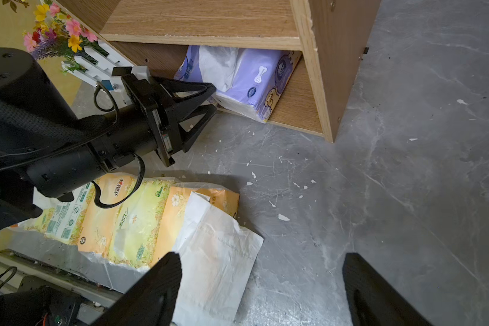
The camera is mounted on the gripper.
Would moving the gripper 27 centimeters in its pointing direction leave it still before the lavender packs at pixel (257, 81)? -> Nope.
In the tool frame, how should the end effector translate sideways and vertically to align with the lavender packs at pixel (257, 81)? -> Left by 0.3 centimeters and up by 4.4 centimeters.
